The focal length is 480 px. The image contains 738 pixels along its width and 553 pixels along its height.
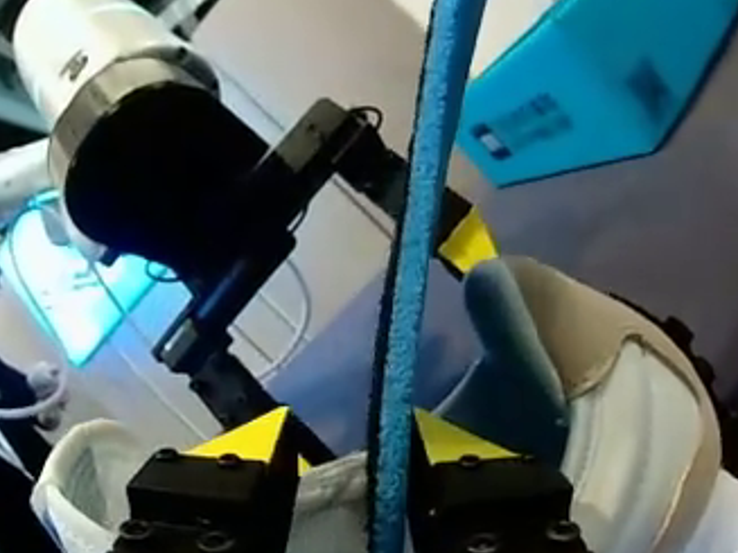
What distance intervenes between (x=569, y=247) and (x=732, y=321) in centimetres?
19.8

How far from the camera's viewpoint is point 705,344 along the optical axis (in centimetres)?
17.6

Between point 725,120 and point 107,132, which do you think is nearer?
point 107,132

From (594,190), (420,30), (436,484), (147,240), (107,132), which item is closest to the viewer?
(436,484)

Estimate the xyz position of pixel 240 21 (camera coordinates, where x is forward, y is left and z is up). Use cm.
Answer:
(169.8, 52.6, 104.1)

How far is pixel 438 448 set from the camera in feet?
0.315

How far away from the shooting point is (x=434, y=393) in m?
0.366

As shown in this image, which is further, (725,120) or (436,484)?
(725,120)

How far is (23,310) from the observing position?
1.827m

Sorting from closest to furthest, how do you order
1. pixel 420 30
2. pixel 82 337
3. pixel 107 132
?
pixel 107 132, pixel 420 30, pixel 82 337

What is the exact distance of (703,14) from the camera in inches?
13.42

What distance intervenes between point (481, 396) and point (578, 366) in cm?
3.4

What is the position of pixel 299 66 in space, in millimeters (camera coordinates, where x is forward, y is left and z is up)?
(1740, 275, 829)

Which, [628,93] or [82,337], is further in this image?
[82,337]

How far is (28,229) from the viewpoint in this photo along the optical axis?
1587 mm

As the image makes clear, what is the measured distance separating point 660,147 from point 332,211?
5.479 ft

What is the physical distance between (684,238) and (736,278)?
0.212 ft

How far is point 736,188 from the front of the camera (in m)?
0.220

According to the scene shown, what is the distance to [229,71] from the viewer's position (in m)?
1.807

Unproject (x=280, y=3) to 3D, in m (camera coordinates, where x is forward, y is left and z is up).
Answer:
(1.629, 0.343, 1.071)

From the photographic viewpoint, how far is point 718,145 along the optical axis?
26.3 cm

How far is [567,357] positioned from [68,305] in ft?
6.642

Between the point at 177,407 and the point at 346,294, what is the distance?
34.67 inches
